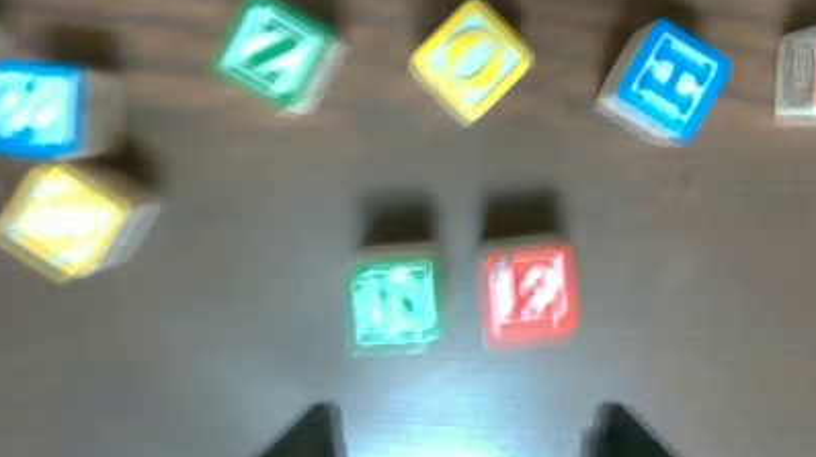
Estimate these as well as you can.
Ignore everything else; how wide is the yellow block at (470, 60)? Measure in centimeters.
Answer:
3.3 centimeters wide.
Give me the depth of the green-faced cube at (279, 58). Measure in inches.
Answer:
About 8.6 inches from the camera.
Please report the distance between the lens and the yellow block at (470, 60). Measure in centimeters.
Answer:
Depth: 22.2 centimeters.
